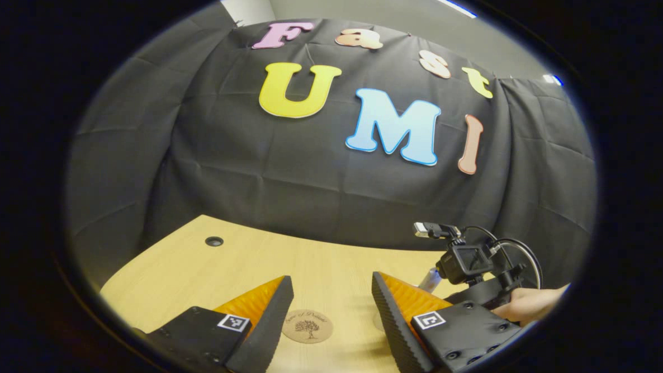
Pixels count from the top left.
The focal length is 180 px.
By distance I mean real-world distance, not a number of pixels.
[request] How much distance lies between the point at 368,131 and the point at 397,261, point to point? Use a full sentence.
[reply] In the real scene, the point at 368,131 and the point at 397,261 are separated by 0.621 m, point to point.
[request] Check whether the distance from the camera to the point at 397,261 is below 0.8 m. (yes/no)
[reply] yes
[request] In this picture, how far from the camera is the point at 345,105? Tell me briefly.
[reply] The point at 345,105 sits 0.728 m from the camera.
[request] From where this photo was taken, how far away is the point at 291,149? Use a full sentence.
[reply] The point at 291,149 has a depth from the camera of 0.724 m.
